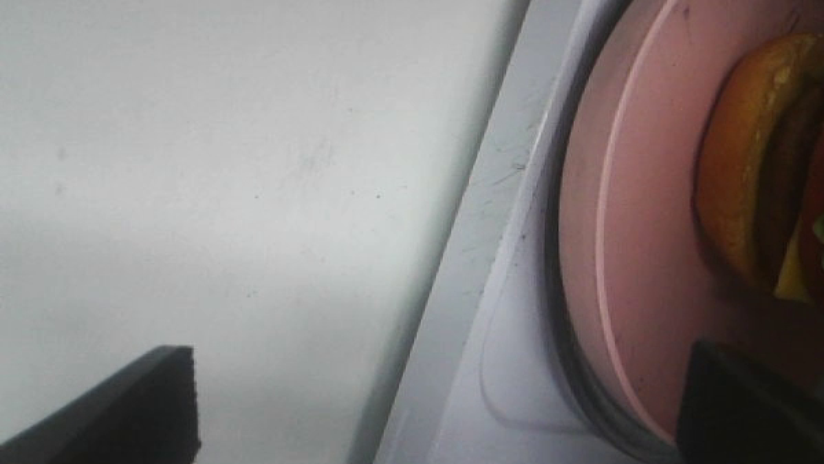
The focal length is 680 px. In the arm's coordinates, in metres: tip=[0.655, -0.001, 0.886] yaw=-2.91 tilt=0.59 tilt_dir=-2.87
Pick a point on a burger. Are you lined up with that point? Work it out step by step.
Burger: pixel (757, 189)
Going straight down, the gripper lands at: (201, 194)
Error right in the picture: about 0.166 m
Error up in the picture: about -0.001 m
Picture right, in the arm's axes = (cos(yaw), sin(yaw)) = (cos(-2.91), sin(-2.91)) = (-0.973, -0.230)
Picture up, in the arm's axes = (-sin(yaw), cos(yaw)) = (0.230, -0.973)
Move = error right * picture right + error up * picture up = 0.166 * (-0.973, -0.230) + (-0.001) * (0.230, -0.973) = (-0.162, -0.037) m
New position = tip + move = (0.655, -0.001) + (-0.162, -0.037) = (0.493, -0.038) m
Distance to move = sqrt((-0.162)^2 + (-0.037)^2) = 0.166 m
Lined up (within 0.02 m)? 0.166 >= 0.02, so no
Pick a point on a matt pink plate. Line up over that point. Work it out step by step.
Matt pink plate: pixel (648, 229)
Going straight down, the gripper lands at: (201, 194)
Error right in the picture: about 0.148 m
Error up in the picture: about -0.023 m
Picture right, in the arm's axes = (cos(yaw), sin(yaw)) = (cos(-2.91), sin(-2.91)) = (-0.973, -0.230)
Picture up, in the arm's axes = (-sin(yaw), cos(yaw)) = (0.230, -0.973)
Move = error right * picture right + error up * picture up = 0.148 * (-0.973, -0.230) + (-0.023) * (0.230, -0.973) = (-0.149, -0.012) m
New position = tip + move = (0.655, -0.001) + (-0.149, -0.012) = (0.506, -0.013) m
Distance to move = sqrt((-0.149)^2 + (-0.012)^2) = 0.149 m
Lined up already (within 0.02 m)? 0.149 >= 0.02, so no
